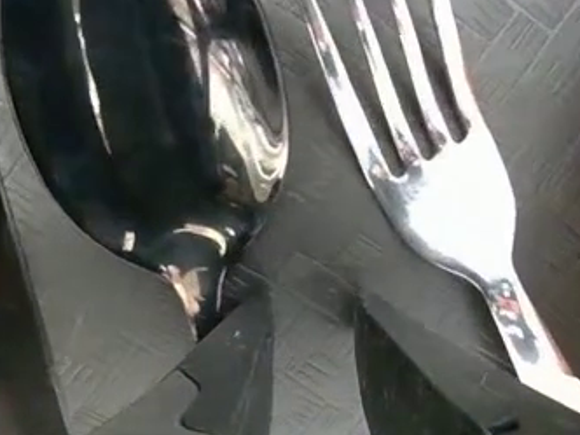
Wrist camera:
gripper-frame vertical shift to the handle at (538, 362): 1 cm down.
the fork left-right relation to gripper: Right.
the spoon lateral position vs fingertips: 3 cm to the left.
lateral move to align with the handle at (538, 362): 5 cm to the right.
lens-to-fork distance: 11 cm.
Gripper-view vertical move to the fork: Up.
